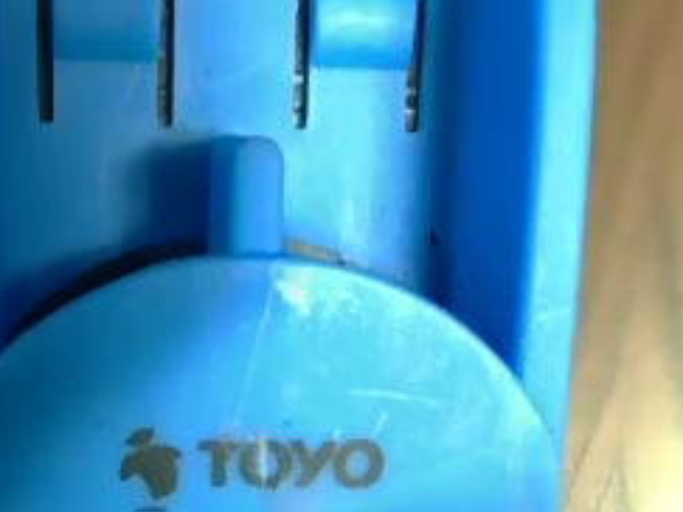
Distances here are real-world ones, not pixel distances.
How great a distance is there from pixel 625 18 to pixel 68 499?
0.28 m

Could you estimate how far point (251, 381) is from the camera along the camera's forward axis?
0.07m

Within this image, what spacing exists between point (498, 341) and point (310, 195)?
1.9 cm

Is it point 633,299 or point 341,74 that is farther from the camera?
point 633,299

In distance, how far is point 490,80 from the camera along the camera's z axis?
7.7 centimetres

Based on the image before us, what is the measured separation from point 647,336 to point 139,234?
25.7cm

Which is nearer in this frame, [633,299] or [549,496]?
[549,496]

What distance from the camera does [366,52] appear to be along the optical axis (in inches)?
3.03

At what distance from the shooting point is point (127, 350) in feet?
0.21

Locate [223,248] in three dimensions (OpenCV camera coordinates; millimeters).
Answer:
(-9, 0, 69)

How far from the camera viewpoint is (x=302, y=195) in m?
0.08

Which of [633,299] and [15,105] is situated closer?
[15,105]

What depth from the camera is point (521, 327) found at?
7.4 centimetres

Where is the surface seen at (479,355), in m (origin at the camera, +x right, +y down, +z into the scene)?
(0.010, 0.008, 0.070)

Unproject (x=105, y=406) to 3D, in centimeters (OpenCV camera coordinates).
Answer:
(-1.7, 1.1, 6.4)

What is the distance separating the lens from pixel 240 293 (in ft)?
0.22

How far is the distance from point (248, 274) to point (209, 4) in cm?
2.3

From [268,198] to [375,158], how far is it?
0.042ft

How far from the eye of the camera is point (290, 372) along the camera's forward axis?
0.07m

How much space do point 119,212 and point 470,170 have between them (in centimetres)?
2.9

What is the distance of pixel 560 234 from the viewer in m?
0.07
